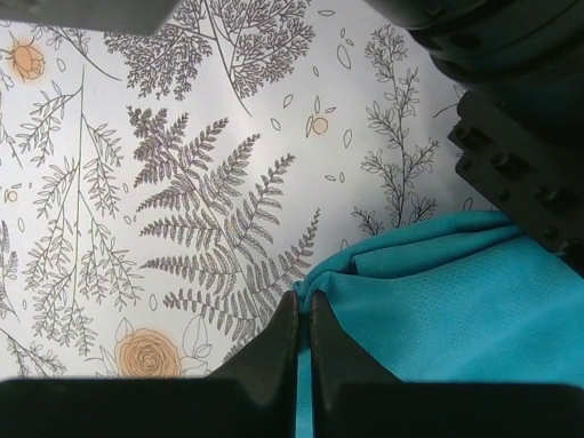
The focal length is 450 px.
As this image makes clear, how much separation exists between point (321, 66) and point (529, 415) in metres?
0.196

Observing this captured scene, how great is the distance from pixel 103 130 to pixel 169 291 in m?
0.090

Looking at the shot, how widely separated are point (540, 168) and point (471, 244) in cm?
3.2

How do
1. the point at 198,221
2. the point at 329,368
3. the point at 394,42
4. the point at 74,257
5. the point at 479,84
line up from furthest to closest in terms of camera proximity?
the point at 74,257 > the point at 198,221 > the point at 394,42 > the point at 479,84 > the point at 329,368

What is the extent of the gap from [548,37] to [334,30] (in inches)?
5.31

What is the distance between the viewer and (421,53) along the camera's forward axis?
0.197 meters

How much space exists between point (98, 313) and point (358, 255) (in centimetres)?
17.5

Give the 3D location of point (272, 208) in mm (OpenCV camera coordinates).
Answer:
(-9, -5, 222)

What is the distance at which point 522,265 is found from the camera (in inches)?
5.65

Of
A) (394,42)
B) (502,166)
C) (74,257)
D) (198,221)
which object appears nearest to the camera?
(502,166)

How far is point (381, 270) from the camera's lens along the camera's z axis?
0.141 m

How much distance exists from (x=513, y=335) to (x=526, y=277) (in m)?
0.026

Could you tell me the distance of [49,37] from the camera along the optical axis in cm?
24.1

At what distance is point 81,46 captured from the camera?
0.777 feet

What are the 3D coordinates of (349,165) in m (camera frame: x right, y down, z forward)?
(0.027, -0.025, 0.210)

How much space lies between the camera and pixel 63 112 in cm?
24.4

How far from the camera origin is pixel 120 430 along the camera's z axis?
3.1 cm

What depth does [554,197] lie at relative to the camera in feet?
0.382

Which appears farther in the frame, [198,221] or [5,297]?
[5,297]

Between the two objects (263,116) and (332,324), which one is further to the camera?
(263,116)

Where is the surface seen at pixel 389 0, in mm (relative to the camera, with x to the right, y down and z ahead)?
(18, -40, 83)

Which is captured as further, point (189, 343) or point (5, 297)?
point (5, 297)

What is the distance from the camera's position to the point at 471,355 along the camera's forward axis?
0.510 ft
